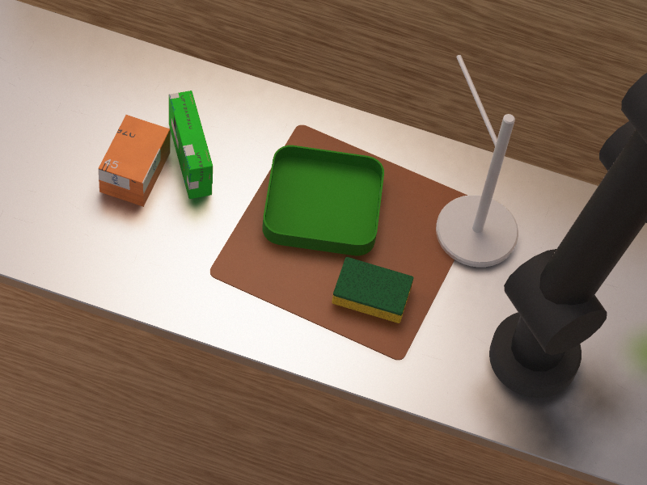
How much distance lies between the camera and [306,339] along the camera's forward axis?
8.845 feet

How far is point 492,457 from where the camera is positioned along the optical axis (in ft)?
10.881

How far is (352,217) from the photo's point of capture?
9.241 ft

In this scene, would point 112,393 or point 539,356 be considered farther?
point 112,393

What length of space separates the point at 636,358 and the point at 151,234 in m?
0.803

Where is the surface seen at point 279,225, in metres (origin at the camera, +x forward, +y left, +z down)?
(2.797, 0.072, -0.027)

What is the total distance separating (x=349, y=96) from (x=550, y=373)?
0.914 meters

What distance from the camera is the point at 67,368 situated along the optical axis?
131.79 inches

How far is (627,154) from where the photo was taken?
7.513ft

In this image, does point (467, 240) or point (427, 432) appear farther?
point (427, 432)

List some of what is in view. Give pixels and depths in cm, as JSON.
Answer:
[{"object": "box", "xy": [134, 160], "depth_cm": 276.6}]

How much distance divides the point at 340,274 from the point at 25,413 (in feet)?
2.852

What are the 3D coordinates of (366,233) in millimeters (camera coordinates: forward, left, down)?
(2802, -71, -15)

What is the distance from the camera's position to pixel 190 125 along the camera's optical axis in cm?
279.1

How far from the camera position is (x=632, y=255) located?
282.7 centimetres

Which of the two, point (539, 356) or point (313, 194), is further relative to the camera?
point (313, 194)

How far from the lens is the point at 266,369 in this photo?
105.52 inches

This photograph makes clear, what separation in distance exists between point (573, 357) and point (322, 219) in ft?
1.538
